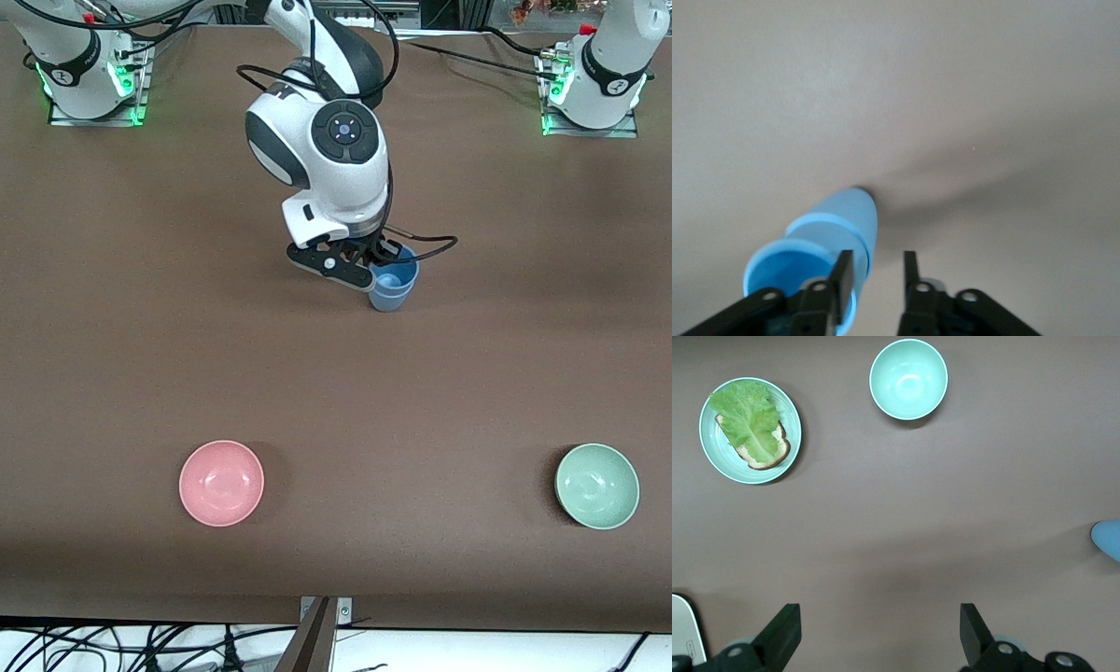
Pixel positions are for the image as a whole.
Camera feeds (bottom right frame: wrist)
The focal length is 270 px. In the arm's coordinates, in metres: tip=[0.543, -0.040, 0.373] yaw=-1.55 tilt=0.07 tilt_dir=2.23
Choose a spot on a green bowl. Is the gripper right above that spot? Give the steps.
Green bowl: pixel (909, 379)
Going straight down, the gripper lands at: (903, 514)
Gap right in the picture ≈ 0.016 m
Gap up in the picture ≈ 0.252 m
Picture right, in the arm's axes = (cos(yaw), sin(yaw)) = (cos(-1.55), sin(-1.55)) = (0.021, -1.000)
Picture up, in the arm's axes = (-sin(yaw), cos(yaw)) = (1.000, 0.021)
Move = gap right × picture right + gap up × picture up = 0.016 × (0.021, -1.000) + 0.252 × (1.000, 0.021) = (0.252, -0.011) m
Target = tip + move = (0.543, -0.040) + (0.252, -0.011) = (0.795, -0.051) m
Length of the move = √(0.252² + (-0.011)²) = 0.252 m
Lined up (within 0.02 m)? 0.252 ≥ 0.02, so no
